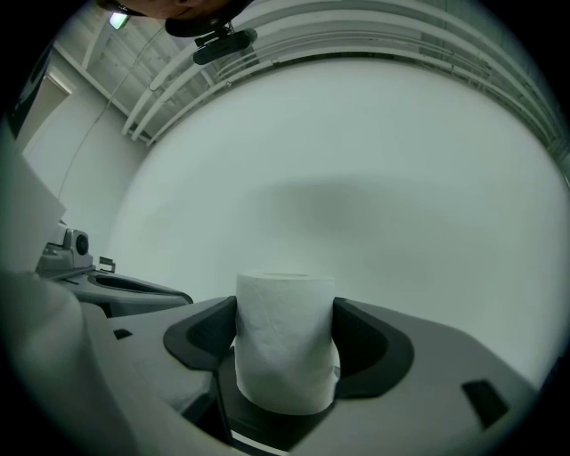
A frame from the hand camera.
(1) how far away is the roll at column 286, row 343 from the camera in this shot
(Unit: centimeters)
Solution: 8.3 cm
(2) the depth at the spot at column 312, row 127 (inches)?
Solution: 12.1 in
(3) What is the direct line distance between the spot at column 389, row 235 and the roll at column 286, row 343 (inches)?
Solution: 7.7 in
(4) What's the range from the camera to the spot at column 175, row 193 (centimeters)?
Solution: 43.0 cm
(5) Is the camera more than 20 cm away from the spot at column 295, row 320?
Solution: No
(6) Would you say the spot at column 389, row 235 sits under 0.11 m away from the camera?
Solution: No
